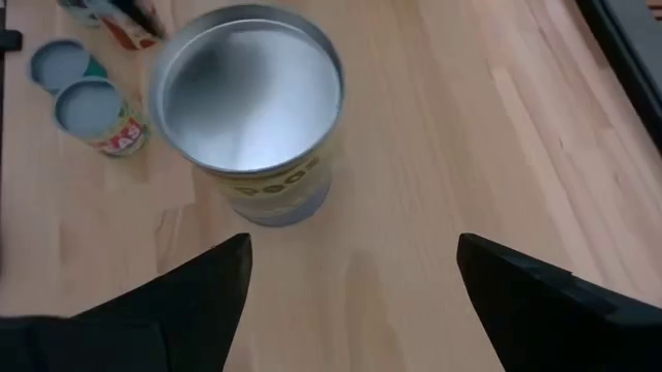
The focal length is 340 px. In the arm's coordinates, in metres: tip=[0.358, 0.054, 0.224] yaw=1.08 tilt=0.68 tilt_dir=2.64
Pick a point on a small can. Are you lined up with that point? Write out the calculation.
Small can: at (63, 62)
Where the gripper would land if it went straight down: (345, 269)
Offset right in the image ~ -0.299 m
Offset up in the image ~ 0.226 m
Image right, in the arm's axes = (cos(yaw), sin(yaw)) = (cos(1.08), sin(1.08)) = (0.471, 0.882)
Image up, in the arm's axes = (-sin(yaw), cos(yaw)) = (-0.882, 0.471)
Move = offset right * image right + offset up * image up = -0.299 * (0.471, 0.882) + 0.226 * (-0.882, 0.471) = (-0.340, -0.157) m
Goal = tip + move = (0.358, 0.054) + (-0.340, -0.157) = (0.018, -0.103) m
Distance to move = sqrt((-0.340)**2 + (-0.157)**2) = 0.374 m
Lined up (within 0.02 m)? 0.374 >= 0.02, so no
